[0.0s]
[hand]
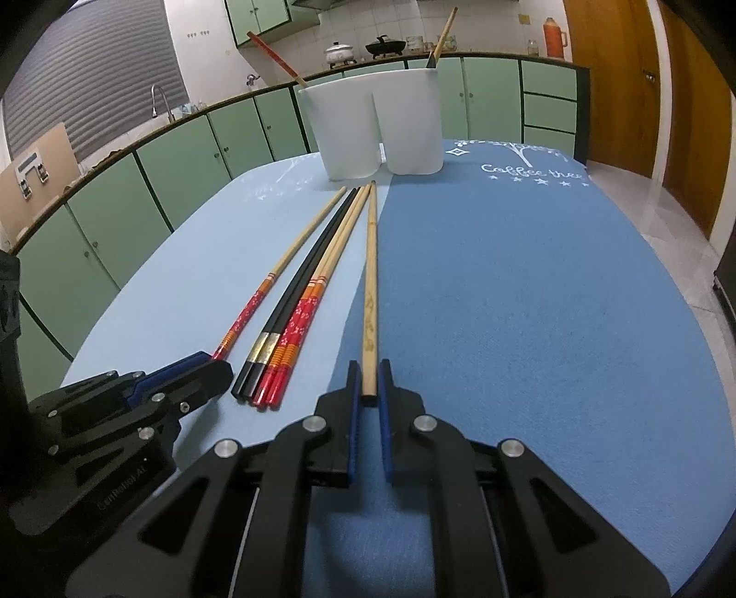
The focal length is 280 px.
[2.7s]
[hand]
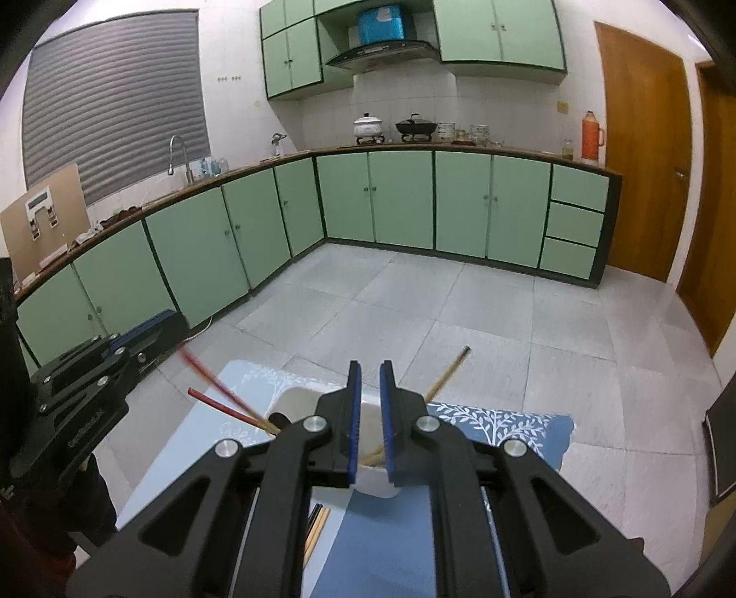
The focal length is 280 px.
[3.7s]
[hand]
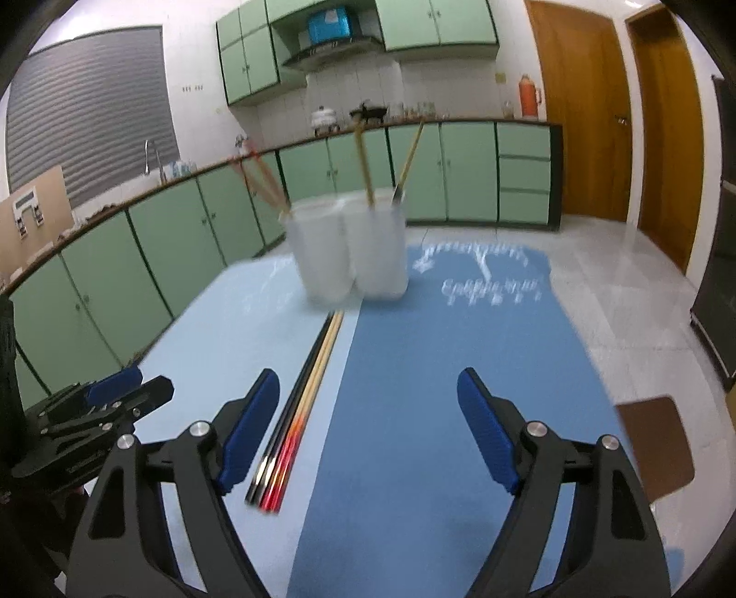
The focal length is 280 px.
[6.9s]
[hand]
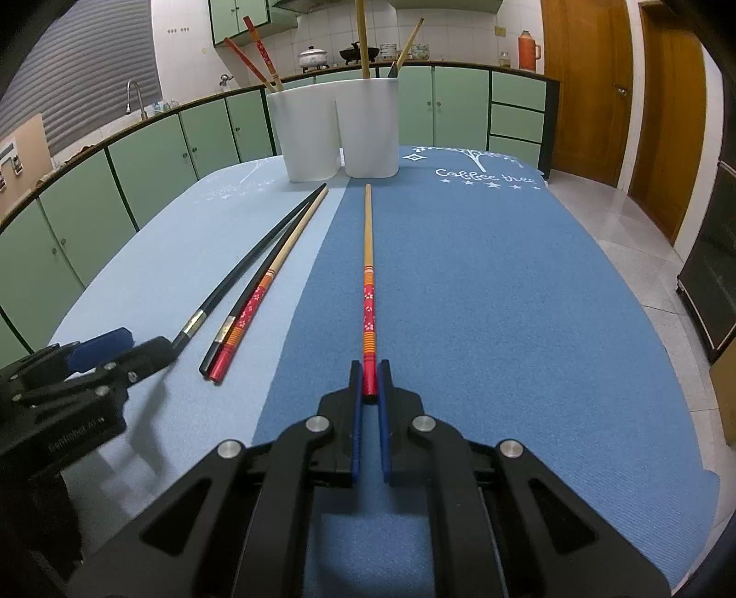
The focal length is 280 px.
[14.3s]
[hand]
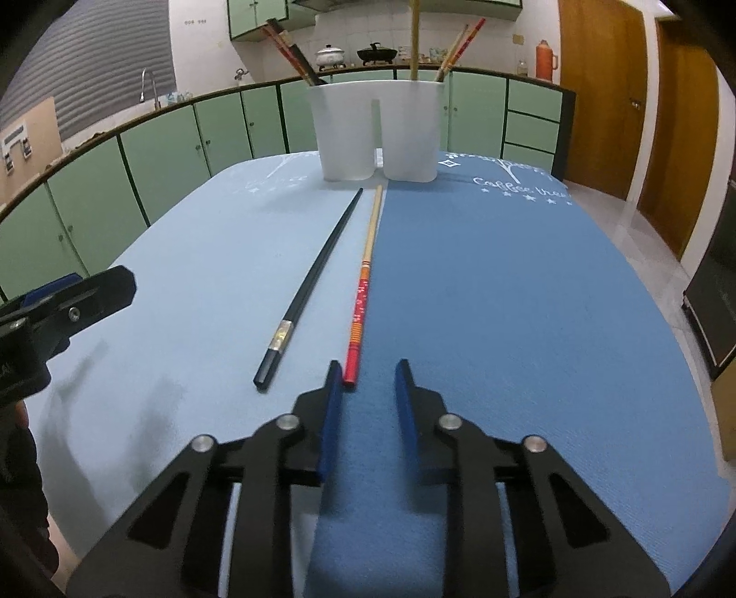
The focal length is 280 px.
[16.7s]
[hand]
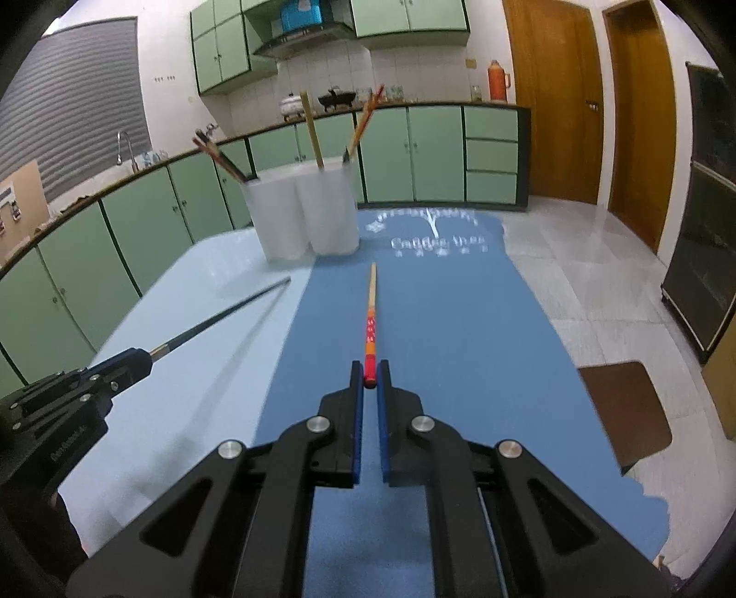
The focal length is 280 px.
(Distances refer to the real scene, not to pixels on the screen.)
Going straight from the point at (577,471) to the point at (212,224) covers 2056 mm.
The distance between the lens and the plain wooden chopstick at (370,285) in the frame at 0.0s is 165 mm.
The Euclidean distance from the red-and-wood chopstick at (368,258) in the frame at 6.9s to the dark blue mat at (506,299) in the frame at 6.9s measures 93 mm.
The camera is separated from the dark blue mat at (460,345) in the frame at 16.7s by 223 mm.
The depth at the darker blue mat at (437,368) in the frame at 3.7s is 249 mm.
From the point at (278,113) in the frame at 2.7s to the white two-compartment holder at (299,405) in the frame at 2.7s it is 2645 mm.
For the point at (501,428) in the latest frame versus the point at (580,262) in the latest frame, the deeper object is the point at (580,262) in the latest frame.
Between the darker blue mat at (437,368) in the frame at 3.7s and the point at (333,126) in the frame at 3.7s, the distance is 2282 mm.
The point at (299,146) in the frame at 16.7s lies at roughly 1847 mm from the camera.
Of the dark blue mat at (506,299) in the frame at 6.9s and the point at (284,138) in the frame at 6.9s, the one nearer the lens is the dark blue mat at (506,299) in the frame at 6.9s.
